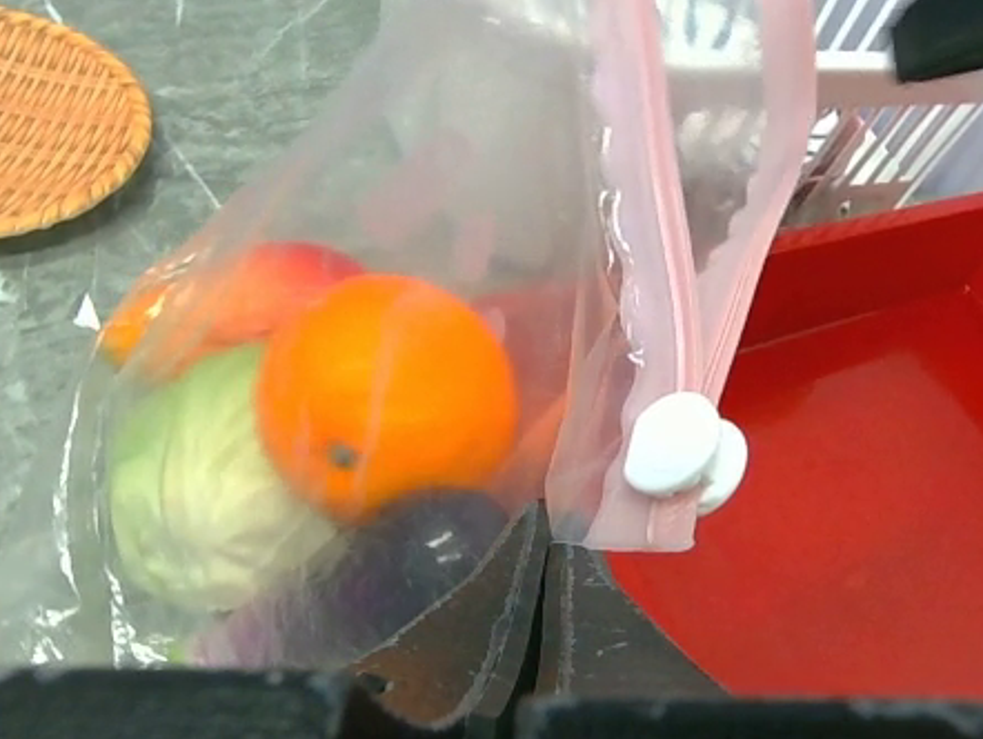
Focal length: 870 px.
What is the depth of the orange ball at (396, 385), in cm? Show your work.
True size ≈ 7.9 cm
Edges: (255, 425), (508, 355)
Size in the image = √((508 − 255)² + (425 − 355)²) = 263 px
Depth = focal length × true size ÷ size in the image = 870 × 7.9 ÷ 263 = 26.1 cm
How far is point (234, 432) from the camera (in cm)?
26.4
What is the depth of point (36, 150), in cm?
42.9
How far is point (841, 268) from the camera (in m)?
0.497
